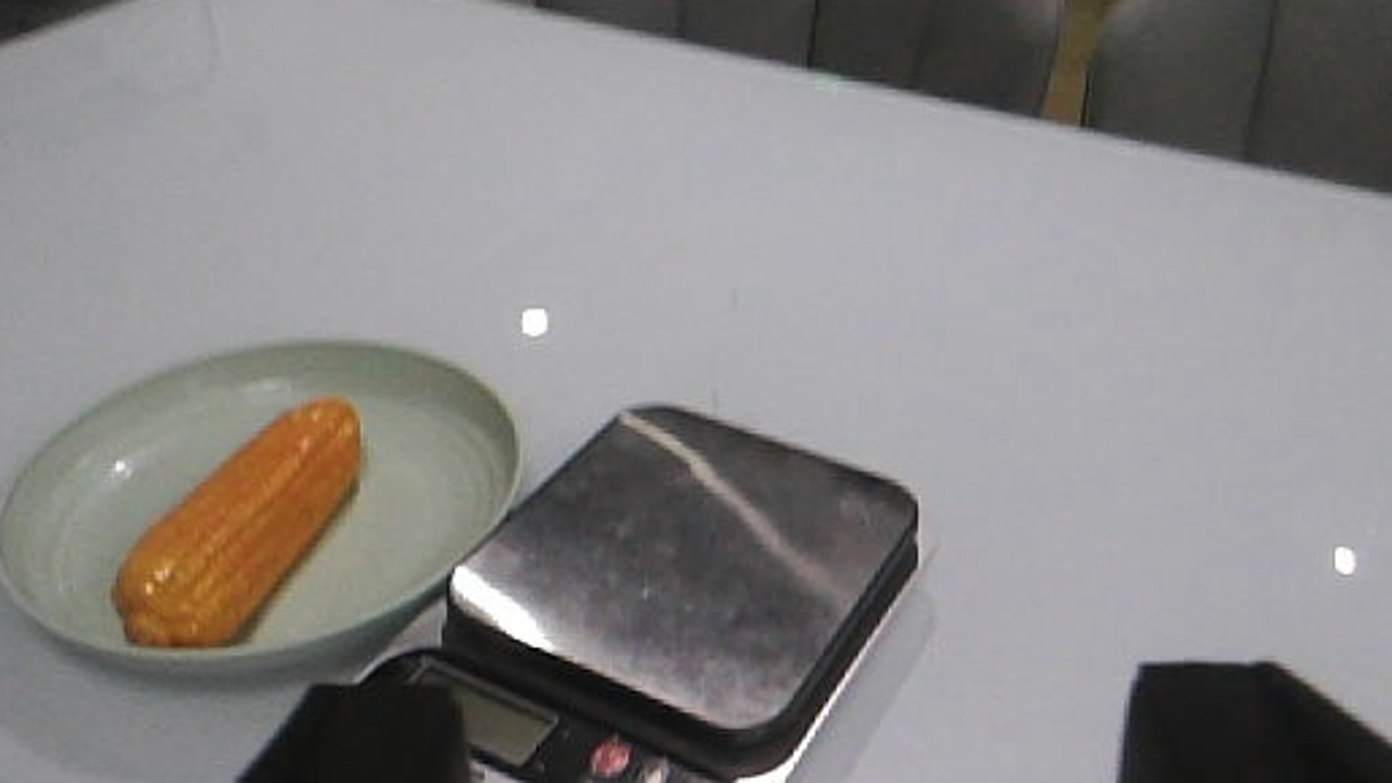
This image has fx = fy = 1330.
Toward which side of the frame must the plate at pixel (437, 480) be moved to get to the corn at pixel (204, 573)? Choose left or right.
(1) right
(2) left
2
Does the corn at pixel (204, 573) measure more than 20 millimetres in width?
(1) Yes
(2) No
1
